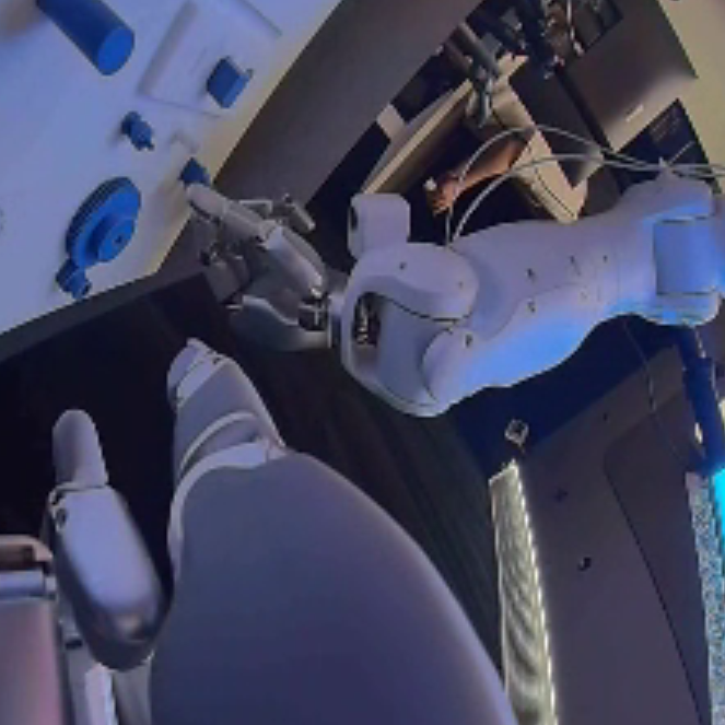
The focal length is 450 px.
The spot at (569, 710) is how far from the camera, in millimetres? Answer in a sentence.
The distance from the camera to the spot at (569, 710) is 1332 millimetres.
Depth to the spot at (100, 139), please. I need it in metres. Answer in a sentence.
The distance from the camera to the spot at (100, 139) is 0.215 metres.
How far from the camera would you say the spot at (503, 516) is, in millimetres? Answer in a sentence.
In camera coordinates, the spot at (503, 516) has a depth of 2448 millimetres.
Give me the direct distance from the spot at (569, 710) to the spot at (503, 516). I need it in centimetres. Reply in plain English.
Straight-line distance, the spot at (569, 710) to the spot at (503, 516): 114.2 centimetres.
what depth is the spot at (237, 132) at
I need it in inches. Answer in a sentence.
The distance from the camera to the spot at (237, 132) is 14.4 inches.
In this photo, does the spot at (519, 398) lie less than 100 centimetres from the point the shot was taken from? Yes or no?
No.
